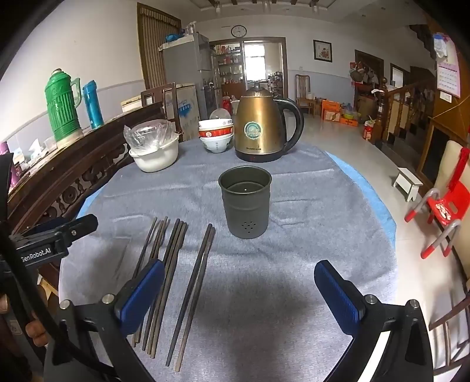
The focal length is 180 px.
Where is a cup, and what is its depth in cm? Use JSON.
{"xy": [243, 184], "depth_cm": 30.5}
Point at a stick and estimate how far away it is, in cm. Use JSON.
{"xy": [173, 261], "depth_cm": 26.6}
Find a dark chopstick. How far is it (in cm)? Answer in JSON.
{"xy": [206, 236], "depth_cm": 30.6}
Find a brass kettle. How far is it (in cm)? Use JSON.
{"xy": [260, 127], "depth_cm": 45.0}
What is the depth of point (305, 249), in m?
0.271
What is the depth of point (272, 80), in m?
3.650
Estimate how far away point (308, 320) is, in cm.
18.6
